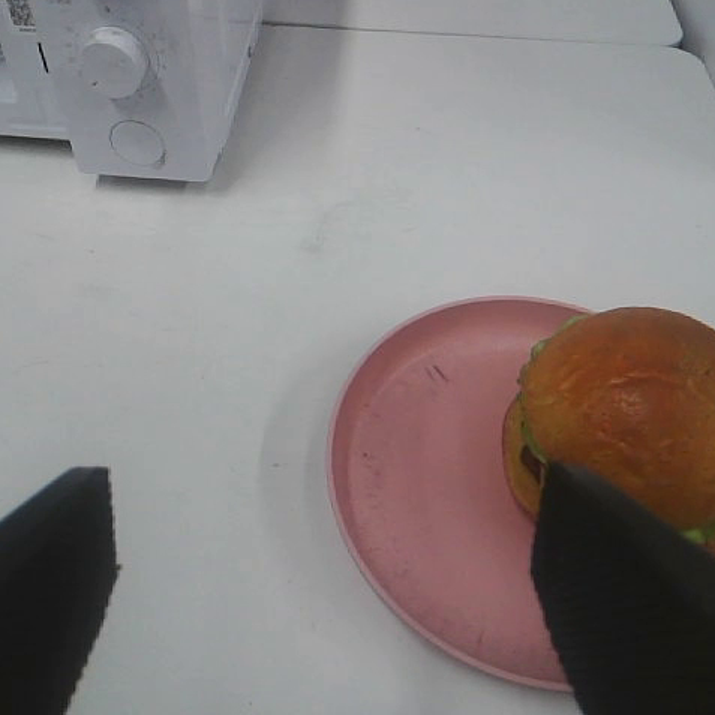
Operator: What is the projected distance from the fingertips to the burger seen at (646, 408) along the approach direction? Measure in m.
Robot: 0.138
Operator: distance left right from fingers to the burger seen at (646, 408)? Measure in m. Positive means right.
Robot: +0.119
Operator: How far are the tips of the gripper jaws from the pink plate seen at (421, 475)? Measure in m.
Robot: 0.280
